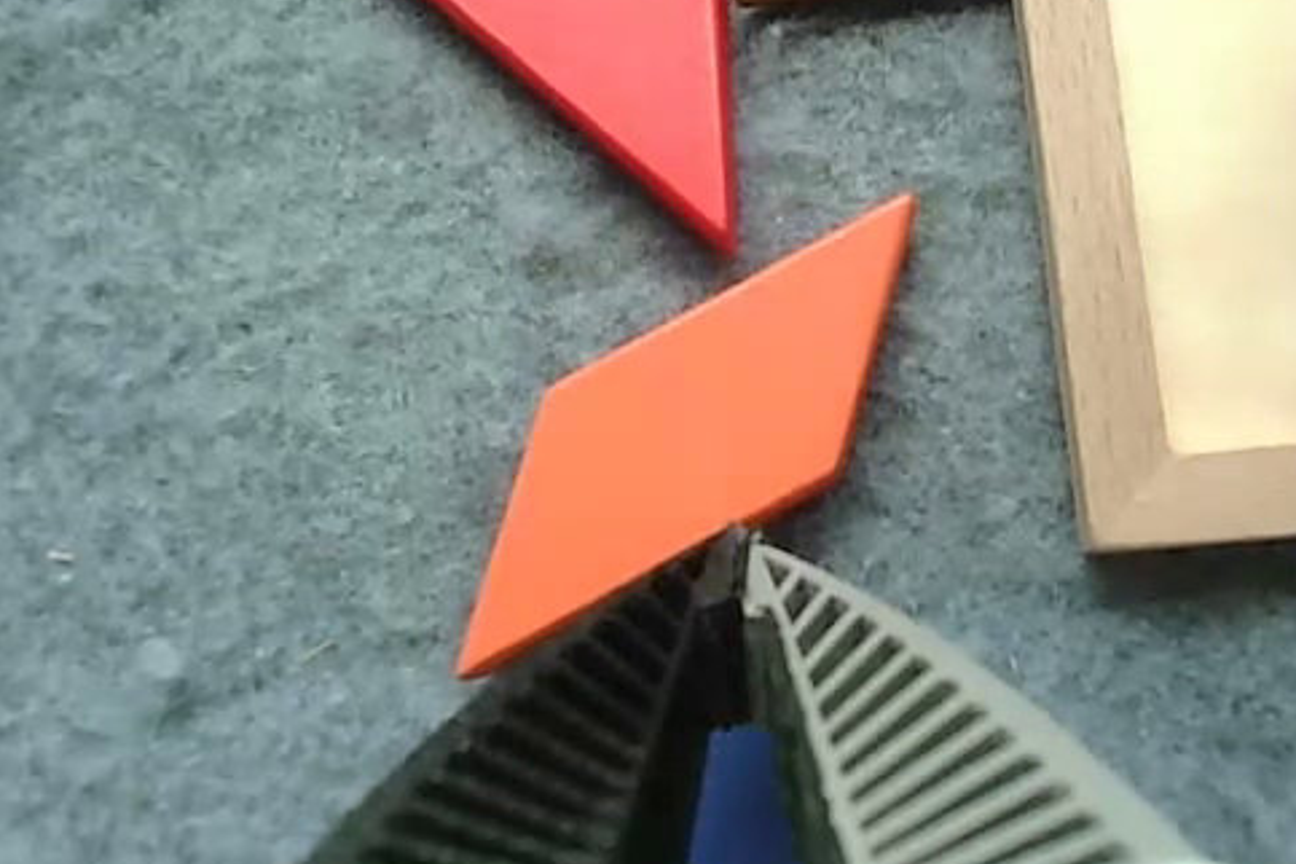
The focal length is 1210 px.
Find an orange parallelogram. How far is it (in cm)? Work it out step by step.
Location: (690, 433)
Opposite edges: (634, 341), (734, 525)
Apparent size = √((734 - 634)² + (525 - 341)²) = 209 px
Physical size ≈ 2.5 cm
Depth = focal length · physical size / apparent size = 1210 · 2.5 / 209 = 14.5 cm
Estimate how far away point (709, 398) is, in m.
0.138
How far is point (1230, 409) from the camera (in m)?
0.136
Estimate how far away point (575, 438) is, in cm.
13.9
